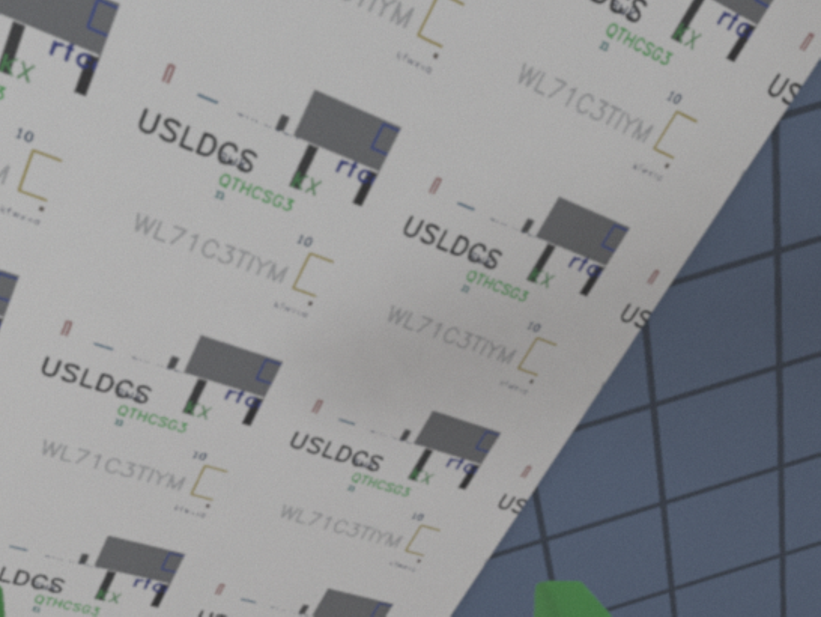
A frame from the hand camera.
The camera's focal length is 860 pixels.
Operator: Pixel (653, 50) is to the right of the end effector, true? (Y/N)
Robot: Y.
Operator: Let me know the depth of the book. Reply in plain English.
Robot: Somewhere near 18.4 cm.
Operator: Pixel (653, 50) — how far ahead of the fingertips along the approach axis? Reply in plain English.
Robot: 8.0 cm more.
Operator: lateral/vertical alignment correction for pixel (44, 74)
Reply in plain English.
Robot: 4.6 cm left and 7.1 cm up.
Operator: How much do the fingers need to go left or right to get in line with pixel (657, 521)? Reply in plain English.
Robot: Best guess: 10.3 cm right.
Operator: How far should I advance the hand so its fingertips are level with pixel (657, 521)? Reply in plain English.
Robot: Close to 13.2 cm.
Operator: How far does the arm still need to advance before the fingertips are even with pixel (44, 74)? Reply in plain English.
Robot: Looks like 6.2 cm.
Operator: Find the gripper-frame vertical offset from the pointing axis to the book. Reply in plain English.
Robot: Looks like 3.8 cm up.
